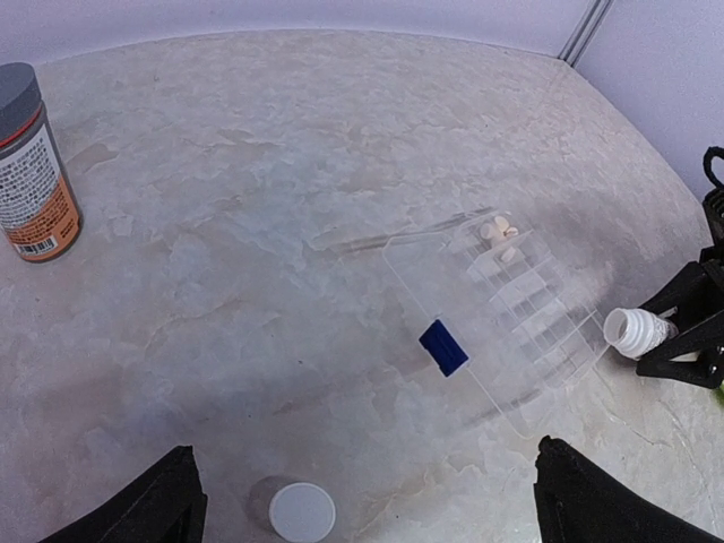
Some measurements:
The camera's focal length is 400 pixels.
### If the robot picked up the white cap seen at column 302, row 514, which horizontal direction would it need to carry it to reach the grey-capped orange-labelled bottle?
Left

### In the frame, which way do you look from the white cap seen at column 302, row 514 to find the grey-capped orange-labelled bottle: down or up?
Up

